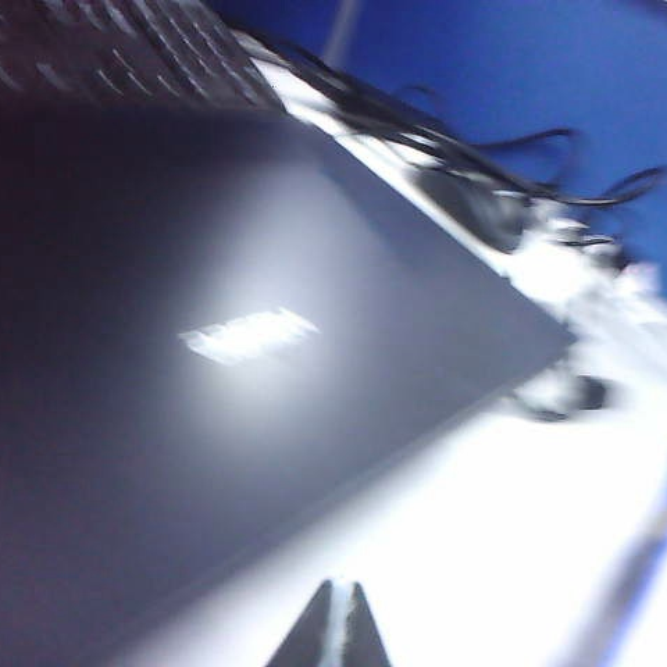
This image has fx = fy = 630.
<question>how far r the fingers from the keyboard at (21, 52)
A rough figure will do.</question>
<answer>0.35 metres</answer>
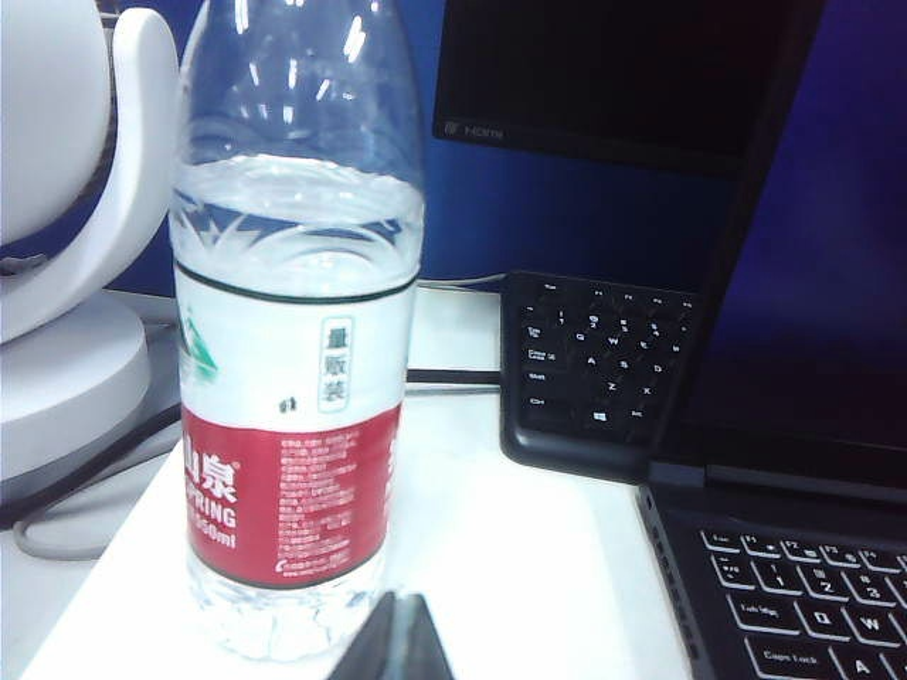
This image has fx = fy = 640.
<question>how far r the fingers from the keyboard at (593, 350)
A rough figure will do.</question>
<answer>0.28 metres</answer>
